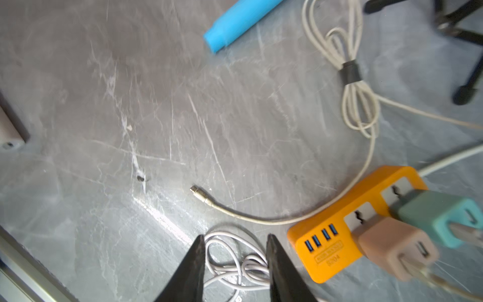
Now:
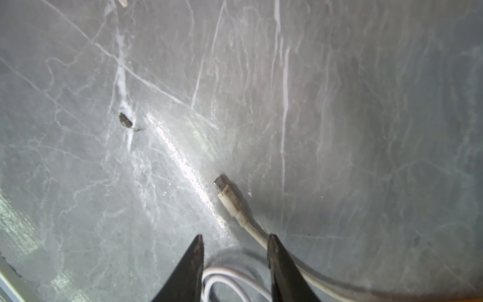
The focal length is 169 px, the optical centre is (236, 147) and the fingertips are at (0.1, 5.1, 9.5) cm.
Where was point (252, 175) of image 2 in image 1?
[208, 179]
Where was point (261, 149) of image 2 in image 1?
[208, 165]
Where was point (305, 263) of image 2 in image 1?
[251, 214]
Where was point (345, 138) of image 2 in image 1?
[241, 144]
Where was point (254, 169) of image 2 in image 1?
[208, 175]
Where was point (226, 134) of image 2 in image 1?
[189, 165]
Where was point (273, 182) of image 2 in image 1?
[219, 178]
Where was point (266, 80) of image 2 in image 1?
[199, 135]
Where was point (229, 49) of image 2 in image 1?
[180, 129]
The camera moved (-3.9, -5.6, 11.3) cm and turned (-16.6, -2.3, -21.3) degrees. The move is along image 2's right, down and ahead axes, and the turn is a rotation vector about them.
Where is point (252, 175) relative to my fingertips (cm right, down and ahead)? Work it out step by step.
Match in image 1: (208, 179)
Lens distortion: small
With the camera's turn undone = (208, 179) rotated by (16.6, 2.3, 21.3) degrees = (214, 120)
Disparity in y = 120 - 175 = -55 px
Pixels from centre = 120 - 147 = -27 px
Depth = (focal length * move down - pixels from centre * move ahead) / disparity = (169 * (-5.6) - (-27) * 11.3) / (-55) = (-946.4 - (-305.1)) / (-55) = -641.3 / (-55) = 11.7 cm
Right of the camera = (x - centre x) * depth / focal length = (252 - 236) * 11.7 / 169 = 1.1 cm
Down from the camera = (y - centre y) * depth / focal length = (175 - 147) * 11.7 / 169 = 1.9 cm
From the fingertips = (right, down, depth) - fingertips = (1.1, 1.9, 11.7) - (0.1, 5.1, 9.5) = (1.0, -3.2, 2.2) cm
Between the fingers? no
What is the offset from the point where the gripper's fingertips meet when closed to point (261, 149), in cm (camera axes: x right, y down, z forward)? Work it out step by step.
Match in image 1: (208, 165)
Lens distortion: small
With the camera's turn undone = (208, 165) rotated by (16.6, 2.3, 21.3) degrees = (219, 106)
Disparity in y = 106 - 149 = -43 px
Pixels from centre = 106 - 147 = -41 px
Depth = (focal length * move down - pixels from centre * move ahead) / disparity = (169 * (-5.6) - (-41) * 11.3) / (-43) = (-946.4 - (-463.3)) / (-43) = -483.1 / (-43) = 11.2 cm
Right of the camera = (x - centre x) * depth / focal length = (261 - 236) * 11.2 / 169 = 1.7 cm
Down from the camera = (y - centre y) * depth / focal length = (149 - 147) * 11.2 / 169 = 0.1 cm
From the fingertips = (right, down, depth) - fingertips = (1.7, 0.1, 11.2) - (0.1, 5.1, 9.5) = (1.6, -5.0, 1.7) cm
Between the fingers? no
